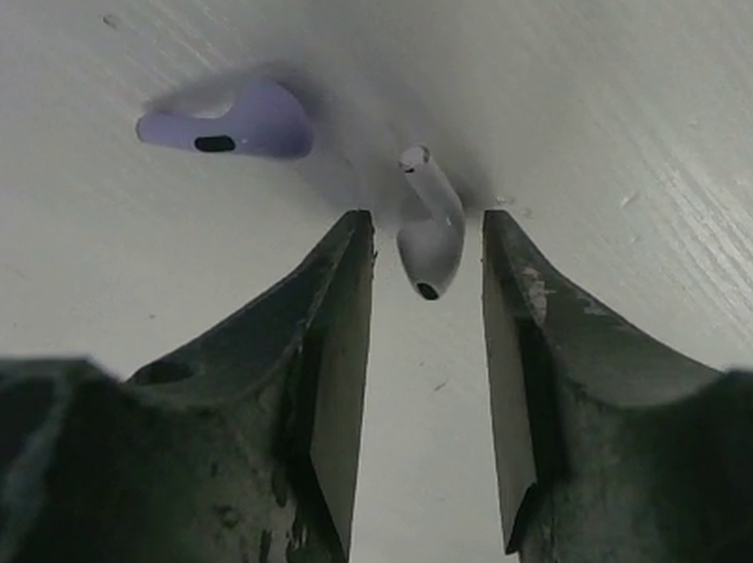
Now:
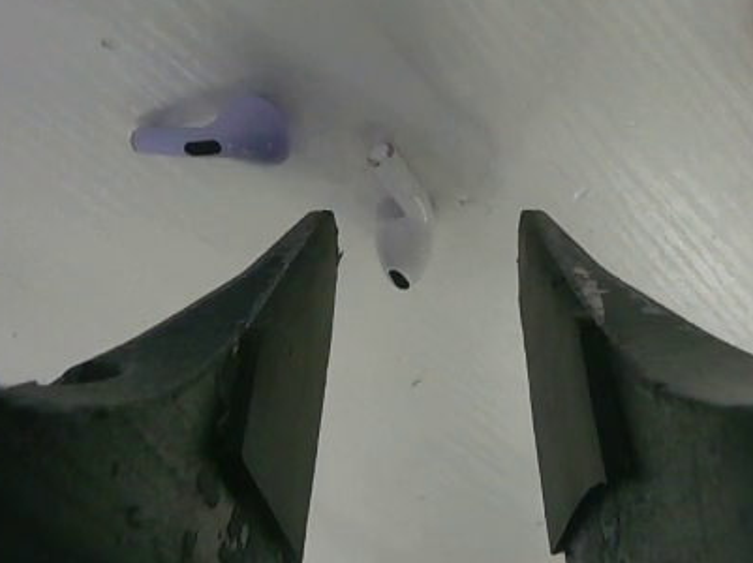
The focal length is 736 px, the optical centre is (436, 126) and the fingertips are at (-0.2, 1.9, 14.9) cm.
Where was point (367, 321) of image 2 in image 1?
[391, 324]
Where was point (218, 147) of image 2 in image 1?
[232, 143]
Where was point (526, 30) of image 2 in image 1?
[581, 17]
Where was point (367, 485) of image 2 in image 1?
[386, 486]
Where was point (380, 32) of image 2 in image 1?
[414, 18]
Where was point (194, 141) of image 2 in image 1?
[205, 136]
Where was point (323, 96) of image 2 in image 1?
[348, 86]
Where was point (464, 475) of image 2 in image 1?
[487, 479]
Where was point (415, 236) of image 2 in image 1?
[443, 240]
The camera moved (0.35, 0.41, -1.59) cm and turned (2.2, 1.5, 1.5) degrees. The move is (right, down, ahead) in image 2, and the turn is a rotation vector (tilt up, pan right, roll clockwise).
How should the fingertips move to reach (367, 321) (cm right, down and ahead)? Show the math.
Same point in image 1: (391, 324)
Lens distortion: small
Corrected for the turn = (391, 324) rotated by (-2.2, -1.5, -1.5) degrees = (377, 356)
Disparity in y = 356 - 321 = 35 px
Pixels from centre = 356 - 126 = 230 px
Depth = (focal length * move down - pixels from centre * move ahead) / disparity = (736 * 0.41 - 230 * (-1.59)) / 35 = (301.76 - (-365.7)) / 35 = 667.46 / 35 = 19.1 cm
Right of the camera = (x - centre x) * depth / focal length = (367 - 436) * 19.1 / 736 = -1.8 cm
Down from the camera = (y - centre y) * depth / focal length = (321 - 126) * 19.1 / 736 = 5.1 cm
From the fingertips = (right, down, depth) - fingertips = (-1.8, 5.1, 19.1) - (-0.2, 1.9, 14.9) = (-1.6, 3.2, 4.2) cm
Between the fingers? no
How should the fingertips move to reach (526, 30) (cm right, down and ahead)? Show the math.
Same point in image 1: (581, 17)
Lens distortion: small
Corrected for the turn = (581, 17) rotated by (-2.2, -1.5, -1.5) degrees = (558, 43)
Disparity in x = 558 - 526 = 32 px
Pixels from centre = 558 - 436 = 122 px
Depth = (focal length * move right - pixels from centre * move ahead) / disparity = (736 * 0.35 - 122 * (-1.59)) / 32 = (257.6 - (-193.98)) / 32 = 451.58 / 32 = 14.1 cm
Right of the camera = (x - centre x) * depth / focal length = (526 - 436) * 14.1 / 736 = 1.7 cm
Down from the camera = (y - centre y) * depth / focal length = (30 - 126) * 14.1 / 736 = -1.8 cm
From the fingertips = (right, down, depth) - fingertips = (1.7, -1.8, 14.1) - (-0.2, 1.9, 14.9) = (1.9, -3.7, -0.8) cm
Between the fingers? no
